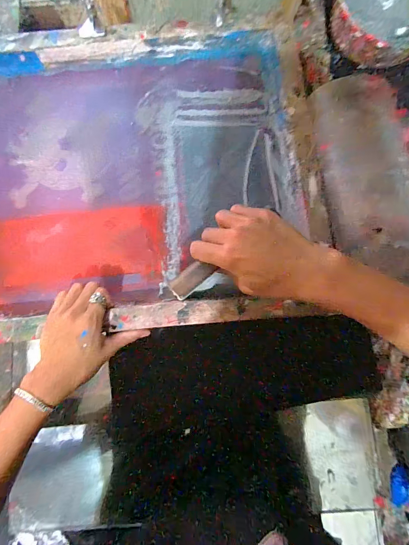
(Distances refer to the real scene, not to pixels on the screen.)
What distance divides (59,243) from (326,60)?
523 millimetres

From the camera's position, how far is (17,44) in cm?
40.5

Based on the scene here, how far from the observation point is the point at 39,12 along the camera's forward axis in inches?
21.42

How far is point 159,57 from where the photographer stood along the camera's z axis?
1.469 feet

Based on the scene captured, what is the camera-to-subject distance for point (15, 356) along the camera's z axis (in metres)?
0.422

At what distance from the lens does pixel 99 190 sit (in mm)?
428

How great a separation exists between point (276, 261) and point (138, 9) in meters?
0.579

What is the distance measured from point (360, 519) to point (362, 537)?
0.151 ft

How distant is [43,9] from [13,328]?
0.664 meters

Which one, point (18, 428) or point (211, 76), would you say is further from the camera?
point (211, 76)

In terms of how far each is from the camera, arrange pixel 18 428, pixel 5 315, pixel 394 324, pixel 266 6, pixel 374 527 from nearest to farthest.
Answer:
pixel 394 324, pixel 18 428, pixel 5 315, pixel 266 6, pixel 374 527

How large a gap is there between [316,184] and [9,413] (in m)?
0.476

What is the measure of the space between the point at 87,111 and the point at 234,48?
0.258m

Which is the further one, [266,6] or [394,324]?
[266,6]

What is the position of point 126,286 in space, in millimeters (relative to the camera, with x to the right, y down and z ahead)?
(-115, 17, 422)

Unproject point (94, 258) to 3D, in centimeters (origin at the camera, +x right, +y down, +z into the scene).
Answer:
(-16.4, -2.3, 42.5)

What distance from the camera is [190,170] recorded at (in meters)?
0.443

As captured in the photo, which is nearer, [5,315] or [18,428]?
[18,428]

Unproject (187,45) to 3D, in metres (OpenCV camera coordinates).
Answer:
(-0.028, -0.371, 0.441)

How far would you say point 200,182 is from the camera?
1.454ft

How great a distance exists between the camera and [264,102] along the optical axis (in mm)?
453

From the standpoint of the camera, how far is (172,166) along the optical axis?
44.2 centimetres

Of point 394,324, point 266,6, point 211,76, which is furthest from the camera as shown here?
point 266,6
